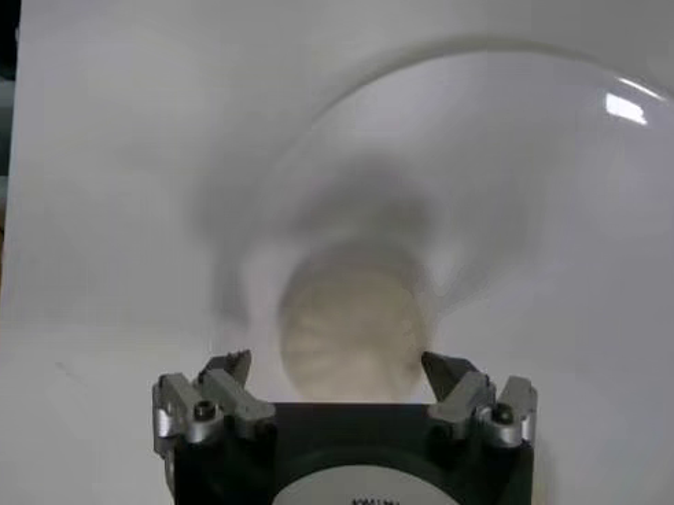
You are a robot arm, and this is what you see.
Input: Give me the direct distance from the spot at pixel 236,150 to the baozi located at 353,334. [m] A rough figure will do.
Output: 0.13
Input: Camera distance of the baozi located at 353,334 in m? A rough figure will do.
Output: 0.24
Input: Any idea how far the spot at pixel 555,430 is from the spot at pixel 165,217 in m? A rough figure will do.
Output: 0.26
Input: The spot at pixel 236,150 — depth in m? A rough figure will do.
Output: 0.27
